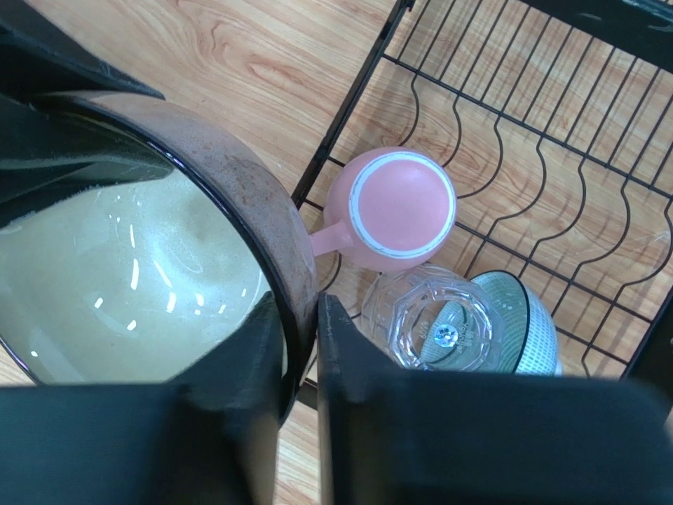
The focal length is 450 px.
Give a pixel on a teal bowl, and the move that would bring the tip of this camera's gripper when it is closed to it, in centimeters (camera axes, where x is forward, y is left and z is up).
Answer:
[525,316], offset (12.5, -12.3, -2.1)

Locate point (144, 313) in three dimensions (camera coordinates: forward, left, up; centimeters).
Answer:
(17.1, 7.5, -2.4)

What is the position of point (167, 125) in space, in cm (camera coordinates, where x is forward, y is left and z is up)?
(11.1, 4.3, 3.2)

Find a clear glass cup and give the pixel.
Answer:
[434,327]

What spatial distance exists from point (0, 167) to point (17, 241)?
0.081 metres

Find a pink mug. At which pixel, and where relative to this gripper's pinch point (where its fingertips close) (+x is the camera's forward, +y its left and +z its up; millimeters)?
(392, 211), offset (97, -43, 38)

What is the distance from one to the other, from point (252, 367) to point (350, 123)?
31.7 cm

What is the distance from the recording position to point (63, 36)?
11.5 centimetres

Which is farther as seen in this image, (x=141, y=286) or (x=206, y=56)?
(x=206, y=56)

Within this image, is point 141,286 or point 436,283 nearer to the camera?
point 141,286

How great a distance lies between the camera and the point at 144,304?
0.561ft

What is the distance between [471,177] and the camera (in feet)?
1.223

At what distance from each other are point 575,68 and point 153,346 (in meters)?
0.379

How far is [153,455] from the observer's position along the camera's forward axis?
0.109 feet

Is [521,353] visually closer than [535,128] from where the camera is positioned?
Yes

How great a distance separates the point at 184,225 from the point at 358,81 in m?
0.195

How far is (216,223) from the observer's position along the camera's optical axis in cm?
16.2

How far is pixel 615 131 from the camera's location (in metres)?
0.373

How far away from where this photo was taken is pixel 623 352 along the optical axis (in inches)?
14.39

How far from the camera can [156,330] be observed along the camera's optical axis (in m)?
0.171
